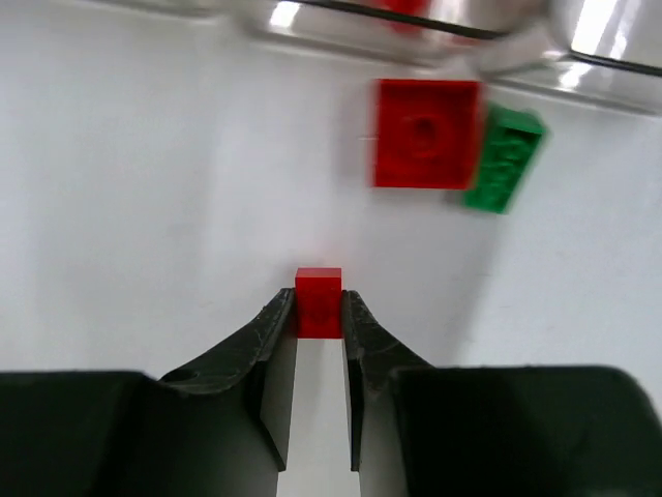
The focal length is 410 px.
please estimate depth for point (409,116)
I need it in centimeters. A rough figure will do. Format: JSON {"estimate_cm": 12}
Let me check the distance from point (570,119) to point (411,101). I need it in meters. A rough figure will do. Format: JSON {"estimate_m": 0.06}
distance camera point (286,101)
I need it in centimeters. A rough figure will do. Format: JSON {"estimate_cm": 14}
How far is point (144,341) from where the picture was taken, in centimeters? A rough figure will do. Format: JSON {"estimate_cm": 18}
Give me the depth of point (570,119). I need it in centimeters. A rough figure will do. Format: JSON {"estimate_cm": 14}
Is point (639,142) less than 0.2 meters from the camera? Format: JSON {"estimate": true}
